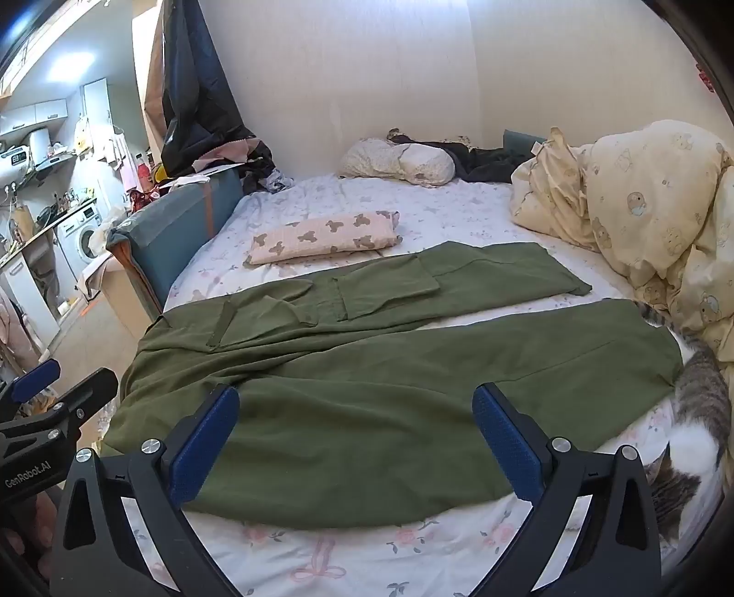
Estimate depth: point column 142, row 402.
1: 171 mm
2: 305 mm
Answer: 2
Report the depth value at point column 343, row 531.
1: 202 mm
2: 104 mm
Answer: 1
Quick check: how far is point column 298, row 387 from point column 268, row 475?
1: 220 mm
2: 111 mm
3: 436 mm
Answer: 2
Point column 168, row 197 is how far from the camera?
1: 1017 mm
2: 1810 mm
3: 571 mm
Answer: 3
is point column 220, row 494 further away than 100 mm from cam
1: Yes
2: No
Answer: 1
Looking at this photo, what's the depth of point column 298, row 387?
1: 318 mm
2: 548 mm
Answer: 1
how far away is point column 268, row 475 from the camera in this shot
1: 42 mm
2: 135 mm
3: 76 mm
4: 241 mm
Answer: 4
